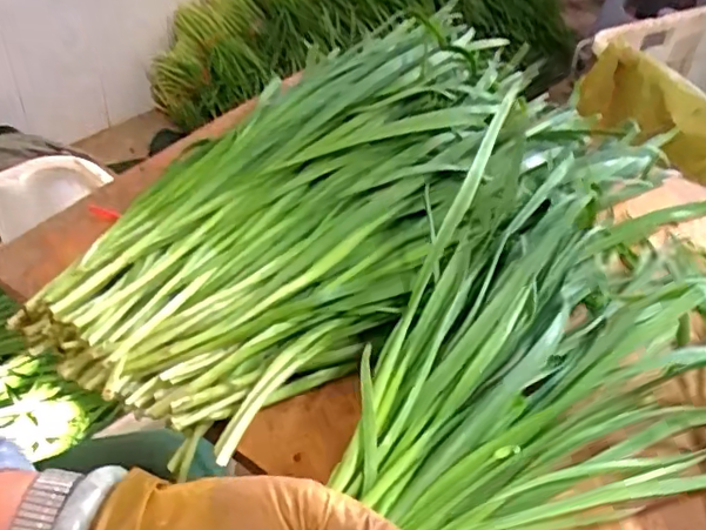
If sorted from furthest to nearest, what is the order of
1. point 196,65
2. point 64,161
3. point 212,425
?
point 196,65 > point 64,161 > point 212,425

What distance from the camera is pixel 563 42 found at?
7.037 ft

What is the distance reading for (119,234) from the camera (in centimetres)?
43.2

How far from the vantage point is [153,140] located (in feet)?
5.26

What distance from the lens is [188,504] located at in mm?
258

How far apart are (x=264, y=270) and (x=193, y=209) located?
63mm

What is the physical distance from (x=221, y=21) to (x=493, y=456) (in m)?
1.42

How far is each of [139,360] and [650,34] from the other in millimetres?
1413

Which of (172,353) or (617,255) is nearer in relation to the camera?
(172,353)

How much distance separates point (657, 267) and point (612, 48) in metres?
0.95

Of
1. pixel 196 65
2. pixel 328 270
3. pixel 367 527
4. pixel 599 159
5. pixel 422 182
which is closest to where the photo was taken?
pixel 367 527

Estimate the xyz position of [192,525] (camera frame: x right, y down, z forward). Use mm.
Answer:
(-62, 101, 253)

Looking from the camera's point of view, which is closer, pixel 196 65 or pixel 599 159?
pixel 599 159

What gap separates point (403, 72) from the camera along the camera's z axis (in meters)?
0.56

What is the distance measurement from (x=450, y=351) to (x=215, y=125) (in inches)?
13.04

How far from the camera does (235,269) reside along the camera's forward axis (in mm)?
412

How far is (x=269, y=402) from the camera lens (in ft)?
1.28

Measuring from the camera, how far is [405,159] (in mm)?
510

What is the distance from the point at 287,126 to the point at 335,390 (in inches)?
7.95

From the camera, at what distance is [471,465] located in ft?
0.96

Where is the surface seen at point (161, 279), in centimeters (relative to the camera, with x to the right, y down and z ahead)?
(-11.3, 0.9, 39.7)

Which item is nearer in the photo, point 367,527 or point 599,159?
point 367,527

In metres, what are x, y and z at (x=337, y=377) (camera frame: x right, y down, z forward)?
(-0.010, 0.069, 0.407)
